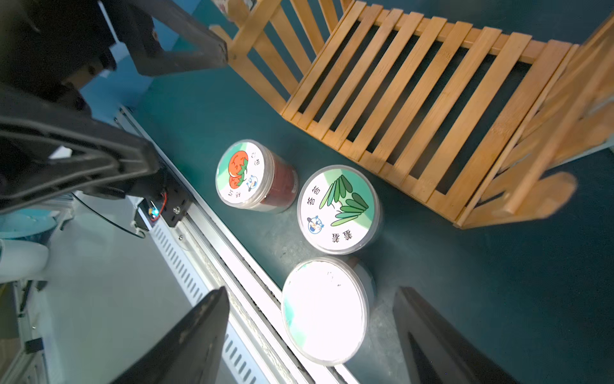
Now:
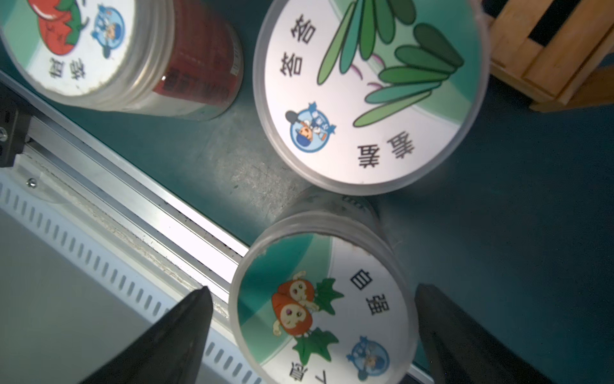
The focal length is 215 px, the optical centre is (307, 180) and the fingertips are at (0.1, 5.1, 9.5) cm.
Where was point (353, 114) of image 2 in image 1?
[331, 221]
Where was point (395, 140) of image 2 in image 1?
[345, 233]
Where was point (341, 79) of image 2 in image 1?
[327, 208]
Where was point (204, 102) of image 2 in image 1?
[277, 206]
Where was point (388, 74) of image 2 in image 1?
[343, 208]
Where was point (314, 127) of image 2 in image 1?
[316, 224]
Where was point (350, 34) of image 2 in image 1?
[331, 193]
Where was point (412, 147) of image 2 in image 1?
[351, 236]
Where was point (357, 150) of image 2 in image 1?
[331, 235]
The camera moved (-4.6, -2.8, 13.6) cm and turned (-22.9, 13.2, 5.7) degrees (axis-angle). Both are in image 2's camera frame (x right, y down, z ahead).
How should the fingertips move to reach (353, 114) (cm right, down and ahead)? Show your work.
In image 1: (331, 221)
Lens distortion: small
With the camera's turn undone = (331, 221) rotated by (22.9, -13.2, -5.7) degrees = (280, 134)
Parallax in x = 280 − 353 = -73 px
Pixels from centre = 280 − 307 = -27 px
Depth = (focal length × move right − pixels from centre × move ahead) / parallax = (215 × (-4.6) − (-27) × 13.6) / (-73) = (-989 − (-367.2)) / (-73) = -621.8 / (-73) = 8.5 cm
Right of the camera ≈ 1.8 cm
Down from the camera ≈ -2.4 cm
From the fingertips = (right, down, depth) − fingertips = (1.8, -2.4, 8.5) − (0.1, 5.1, 9.5) = (1.7, -7.5, -1.0) cm
Between the fingers? no
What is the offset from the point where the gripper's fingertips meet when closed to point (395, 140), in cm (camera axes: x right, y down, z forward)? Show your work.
In image 1: (345, 233)
Lens distortion: small
With the camera's turn undone = (345, 233) rotated by (22.9, -13.2, -5.7) degrees = (295, 144)
Parallax in x = 295 − 395 = -100 px
Pixels from centre = 295 − 307 = -12 px
Depth = (focal length × move right − pixels from centre × move ahead) / parallax = (215 × (-4.6) − (-12) × 13.6) / (-100) = (-989 − (-163.2)) / (-100) = -825.8 / (-100) = 8.3 cm
Right of the camera = (x − centre x) × depth / focal length = (395 − 307) × 8.3 / 215 = 3.4 cm
Down from the camera = (y − centre y) × depth / focal length = (140 − 180) × 8.3 / 215 = -1.5 cm
From the fingertips = (right, down, depth) − fingertips = (3.4, -1.5, 8.3) − (0.1, 5.1, 9.5) = (3.3, -6.6, -1.2) cm
Between the fingers? no
